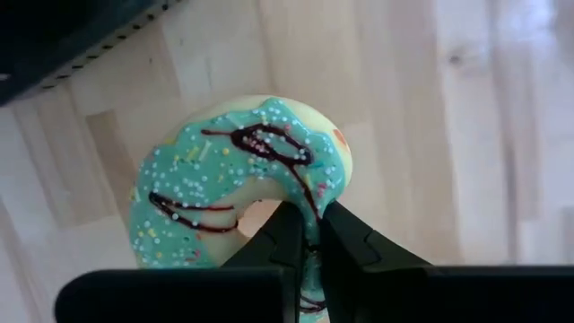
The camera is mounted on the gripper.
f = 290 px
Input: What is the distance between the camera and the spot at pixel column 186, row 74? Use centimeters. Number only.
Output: 14.0
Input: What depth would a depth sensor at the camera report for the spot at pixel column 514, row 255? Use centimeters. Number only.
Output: 19.0
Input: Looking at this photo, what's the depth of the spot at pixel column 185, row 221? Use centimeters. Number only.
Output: 9.0
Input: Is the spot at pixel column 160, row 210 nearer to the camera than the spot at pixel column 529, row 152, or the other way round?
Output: spot at pixel column 160, row 210
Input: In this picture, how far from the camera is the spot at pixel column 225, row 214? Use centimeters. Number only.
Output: 9.0
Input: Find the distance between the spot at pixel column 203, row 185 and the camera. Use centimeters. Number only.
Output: 8.7
